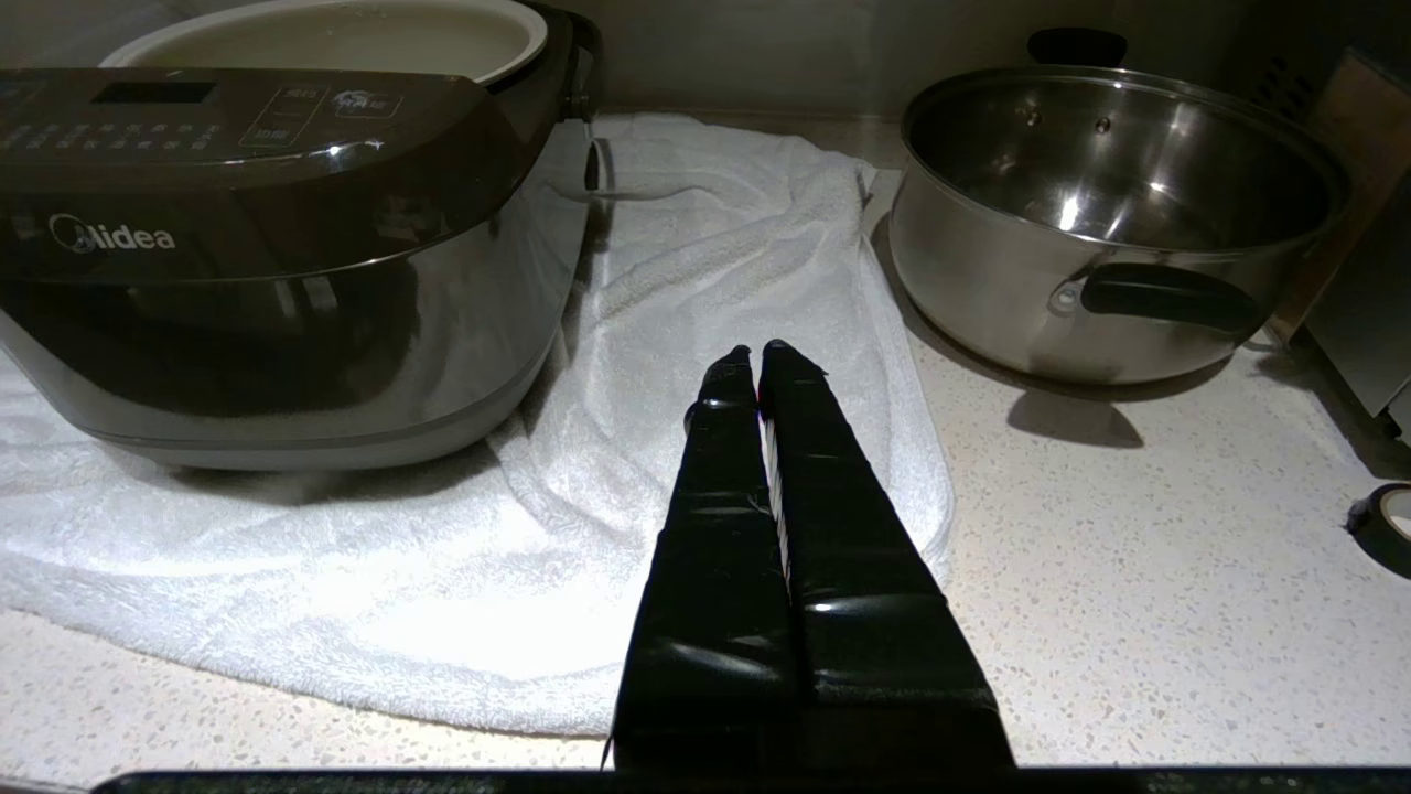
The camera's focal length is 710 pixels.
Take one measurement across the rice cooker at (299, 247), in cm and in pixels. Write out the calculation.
True span ≈ 17.6 cm
Edge pixels: (297, 69), (303, 468)
Apparent span = √((303 − 297)² + (468 − 69)²) = 399 px
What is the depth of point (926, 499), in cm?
38.2
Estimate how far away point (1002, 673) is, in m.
0.330
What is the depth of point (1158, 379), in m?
0.430
